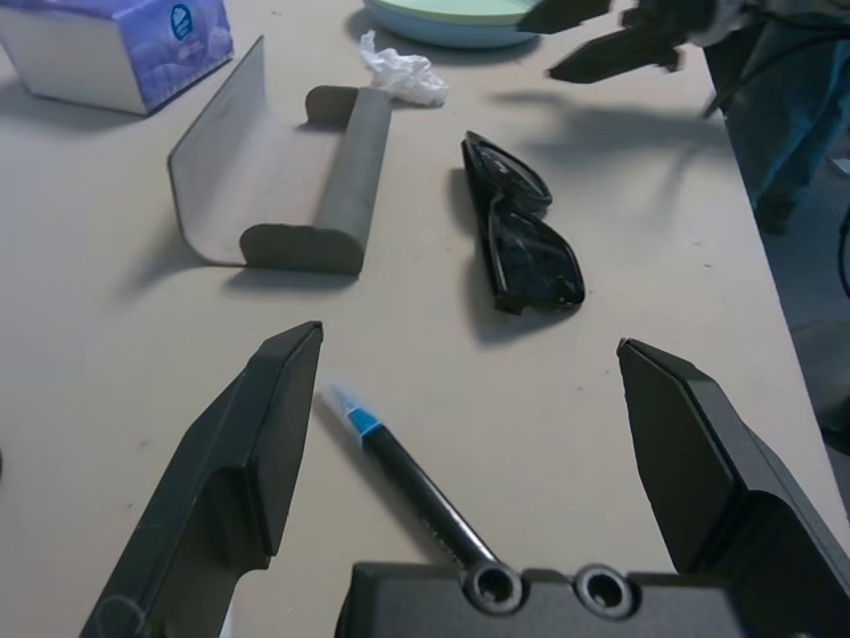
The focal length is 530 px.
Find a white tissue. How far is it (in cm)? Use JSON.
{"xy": [405, 76], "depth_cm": 39.5}
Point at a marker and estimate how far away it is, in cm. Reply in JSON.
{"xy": [444, 521], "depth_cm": 17.6}
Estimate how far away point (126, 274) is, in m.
0.259
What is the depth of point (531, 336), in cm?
24.7
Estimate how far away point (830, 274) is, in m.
1.465
